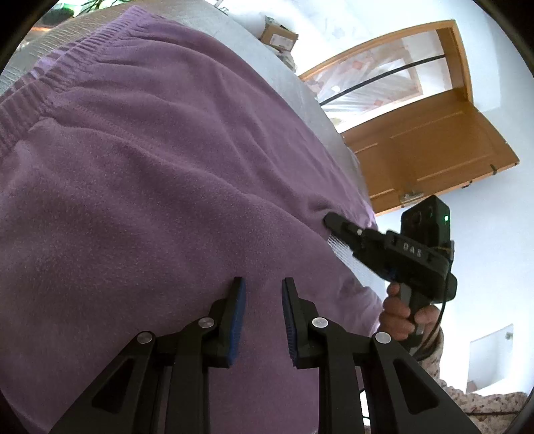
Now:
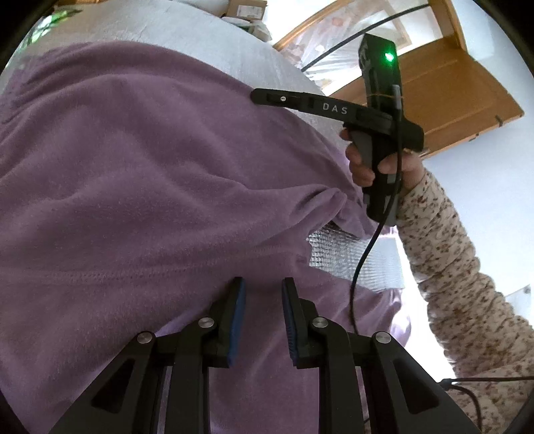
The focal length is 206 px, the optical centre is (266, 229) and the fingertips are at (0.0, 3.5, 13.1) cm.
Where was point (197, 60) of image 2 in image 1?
[254, 70]
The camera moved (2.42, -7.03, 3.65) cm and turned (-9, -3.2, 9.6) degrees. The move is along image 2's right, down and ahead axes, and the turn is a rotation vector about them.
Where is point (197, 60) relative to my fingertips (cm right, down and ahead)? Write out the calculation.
Same point in image 1: (254, 70)
Lens distortion: too large to triangulate
Depth by eye: about 12.9 cm
Right of the camera: about -6.2 cm
Down from the camera: about -15.1 cm
Offset = (right, down, depth) - fingertips = (-6.2, -15.1, 12.9) - (0.0, 3.5, 13.1) = (-6.2, -18.6, -0.2) cm
Between the fingers? no
